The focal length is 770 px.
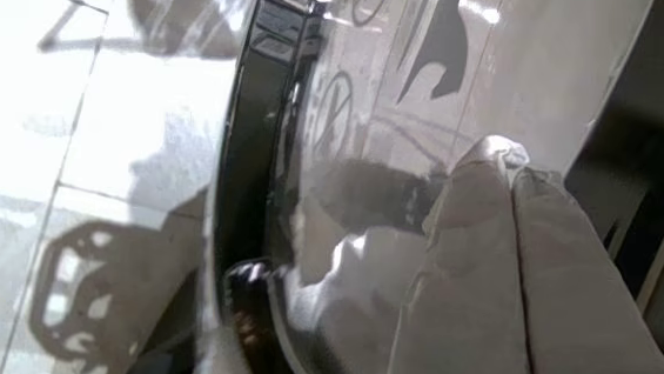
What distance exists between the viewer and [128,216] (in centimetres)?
98.5

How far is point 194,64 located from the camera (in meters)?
0.95

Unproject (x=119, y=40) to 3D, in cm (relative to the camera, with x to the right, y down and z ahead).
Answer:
(-23.9, -16.6, 92.7)

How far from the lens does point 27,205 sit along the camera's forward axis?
3.118 feet

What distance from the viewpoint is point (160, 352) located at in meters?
1.01

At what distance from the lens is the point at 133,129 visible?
3.143ft

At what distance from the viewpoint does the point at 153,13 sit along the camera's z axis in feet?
3.04

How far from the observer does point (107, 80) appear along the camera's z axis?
93.4cm

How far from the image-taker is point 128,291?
3.314 feet

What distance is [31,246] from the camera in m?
0.96
